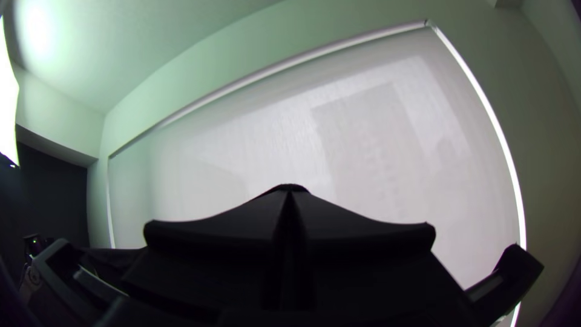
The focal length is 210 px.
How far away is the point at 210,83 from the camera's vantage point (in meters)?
0.79

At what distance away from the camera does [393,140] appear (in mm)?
539

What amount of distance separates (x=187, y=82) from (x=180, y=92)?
0.06m

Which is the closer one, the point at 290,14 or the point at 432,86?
the point at 432,86

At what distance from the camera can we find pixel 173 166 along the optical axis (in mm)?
733

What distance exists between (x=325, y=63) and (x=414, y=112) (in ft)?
1.09

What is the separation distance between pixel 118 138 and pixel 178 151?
0.62 m

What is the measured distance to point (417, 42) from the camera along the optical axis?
0.59 m

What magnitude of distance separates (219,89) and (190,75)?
0.24 metres

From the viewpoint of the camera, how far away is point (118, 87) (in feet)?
3.09

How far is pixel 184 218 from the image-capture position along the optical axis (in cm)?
65.6

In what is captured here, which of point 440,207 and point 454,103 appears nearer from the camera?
point 440,207

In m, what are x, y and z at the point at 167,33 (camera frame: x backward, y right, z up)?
(-0.783, -0.596, 0.513)

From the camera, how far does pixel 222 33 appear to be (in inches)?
34.03

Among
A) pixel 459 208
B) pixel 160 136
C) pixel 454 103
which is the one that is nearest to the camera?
pixel 459 208

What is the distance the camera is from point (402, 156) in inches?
20.45

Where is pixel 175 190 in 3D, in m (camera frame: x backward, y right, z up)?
(-0.700, -0.446, -0.200)

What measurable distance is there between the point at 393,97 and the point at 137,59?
120.7 centimetres

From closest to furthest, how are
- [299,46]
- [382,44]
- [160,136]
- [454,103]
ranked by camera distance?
1. [454,103]
2. [382,44]
3. [299,46]
4. [160,136]

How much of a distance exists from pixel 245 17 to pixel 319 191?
0.82 m

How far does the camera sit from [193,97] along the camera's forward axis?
0.80 metres

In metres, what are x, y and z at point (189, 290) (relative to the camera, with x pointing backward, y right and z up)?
(-0.028, -0.019, -0.028)

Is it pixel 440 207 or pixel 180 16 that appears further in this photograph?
pixel 180 16
